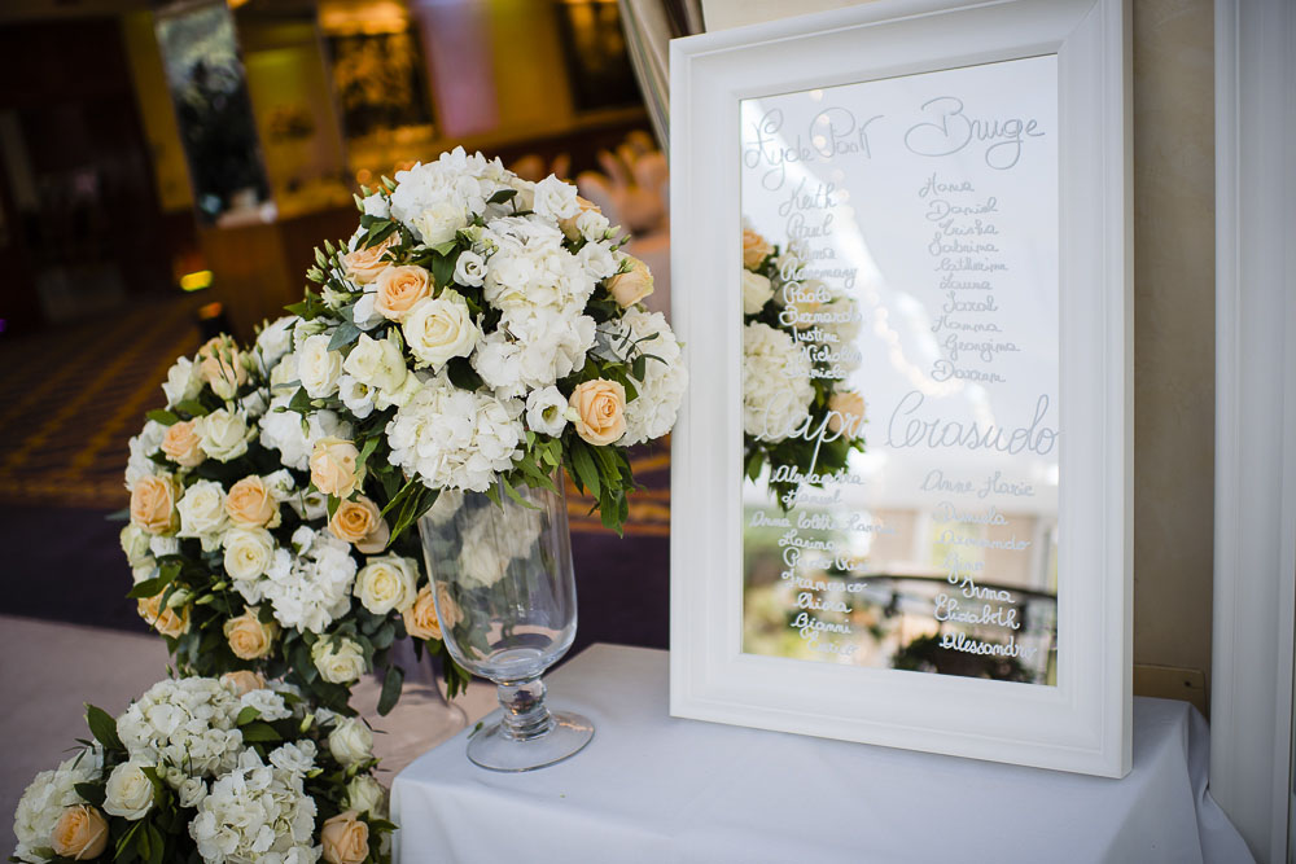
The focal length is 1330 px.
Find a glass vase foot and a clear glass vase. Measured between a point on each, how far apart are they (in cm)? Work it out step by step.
Glass vase foot: pixel (533, 748), depth ≈ 139.4 cm
Clear glass vase: pixel (507, 614), depth ≈ 135.8 cm
Difference in the image plane ≈ 14.7 cm
Depth difference = 139.4 - 135.8 = 3.6 cm
Total distance = √(difference in the image plane² + depth difference²) = √(14.7² + 3.6²) = 15.1 cm
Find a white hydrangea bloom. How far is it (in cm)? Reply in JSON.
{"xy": [655, 380], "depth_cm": 130.5}
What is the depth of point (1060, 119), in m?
1.25
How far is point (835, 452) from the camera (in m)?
1.37
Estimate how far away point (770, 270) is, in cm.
138.2
